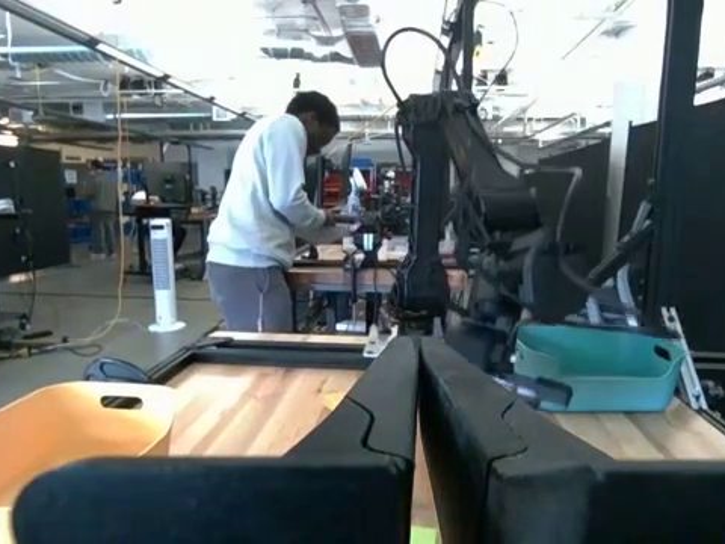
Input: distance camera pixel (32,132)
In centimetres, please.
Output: 498.4 cm
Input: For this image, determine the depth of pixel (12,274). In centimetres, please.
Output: 414.6 cm
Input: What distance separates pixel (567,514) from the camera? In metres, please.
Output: 0.041 m
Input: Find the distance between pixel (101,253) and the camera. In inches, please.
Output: 212.8 in
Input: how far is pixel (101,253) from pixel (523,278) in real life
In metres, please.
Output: 5.803 m
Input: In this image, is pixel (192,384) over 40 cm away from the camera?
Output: yep
